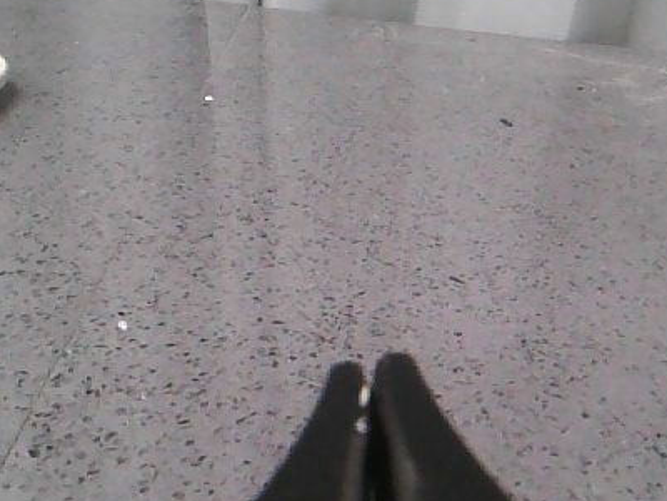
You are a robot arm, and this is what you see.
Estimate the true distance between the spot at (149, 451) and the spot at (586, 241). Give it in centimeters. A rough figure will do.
20 centimeters.
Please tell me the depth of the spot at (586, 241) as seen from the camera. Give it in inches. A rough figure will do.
13 inches.
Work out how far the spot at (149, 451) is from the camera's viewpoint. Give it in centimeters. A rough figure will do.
22 centimeters.
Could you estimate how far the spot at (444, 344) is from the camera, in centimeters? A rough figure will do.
27 centimeters.
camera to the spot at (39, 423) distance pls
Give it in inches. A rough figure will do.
9 inches.
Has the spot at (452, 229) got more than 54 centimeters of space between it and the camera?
No.
